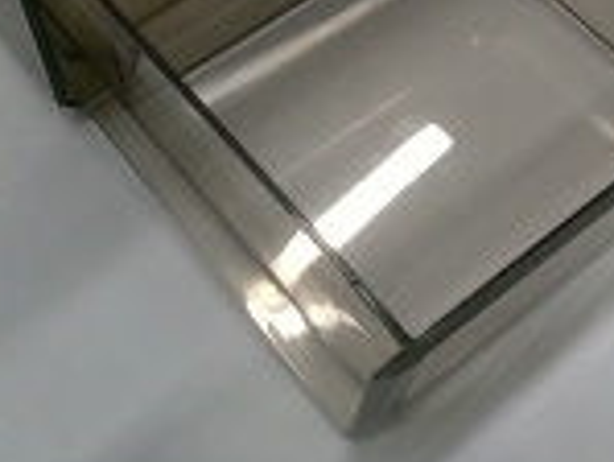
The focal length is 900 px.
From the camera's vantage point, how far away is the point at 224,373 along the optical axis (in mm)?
132

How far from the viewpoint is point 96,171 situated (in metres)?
0.147

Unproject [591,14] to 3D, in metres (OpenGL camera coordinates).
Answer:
(0.051, 0.039, -0.165)

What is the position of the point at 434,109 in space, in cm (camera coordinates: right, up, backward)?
(2.1, 2.0, -15.4)

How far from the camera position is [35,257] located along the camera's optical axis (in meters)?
0.140

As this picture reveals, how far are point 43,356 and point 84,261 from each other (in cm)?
1.6

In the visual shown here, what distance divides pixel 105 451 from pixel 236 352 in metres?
0.024

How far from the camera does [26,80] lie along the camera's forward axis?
0.155 metres

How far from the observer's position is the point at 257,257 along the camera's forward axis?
0.462ft

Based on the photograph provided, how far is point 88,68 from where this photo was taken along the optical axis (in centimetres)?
14.5

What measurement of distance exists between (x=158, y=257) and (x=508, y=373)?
0.185 ft

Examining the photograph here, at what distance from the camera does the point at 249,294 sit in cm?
13.8

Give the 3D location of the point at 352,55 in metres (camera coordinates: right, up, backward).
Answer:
(0.008, 0.030, -0.159)

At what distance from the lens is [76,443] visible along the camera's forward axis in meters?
0.127

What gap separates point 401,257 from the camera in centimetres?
14.2

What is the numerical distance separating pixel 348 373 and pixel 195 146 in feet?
0.149
